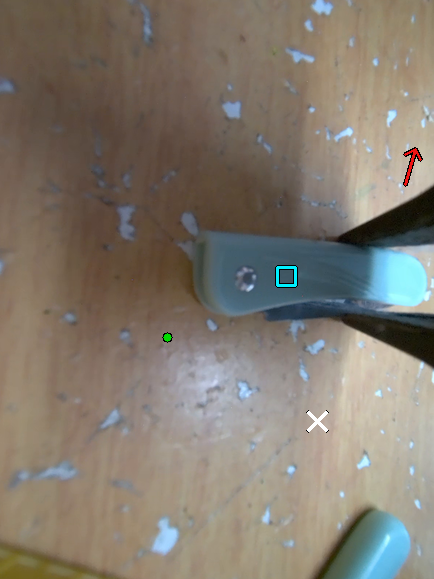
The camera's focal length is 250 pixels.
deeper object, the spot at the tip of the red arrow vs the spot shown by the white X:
spot at the tip of the red arrow
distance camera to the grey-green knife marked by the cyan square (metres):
0.073
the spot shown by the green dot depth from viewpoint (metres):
0.063
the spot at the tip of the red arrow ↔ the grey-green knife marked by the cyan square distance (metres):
0.105
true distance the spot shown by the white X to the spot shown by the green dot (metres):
0.063
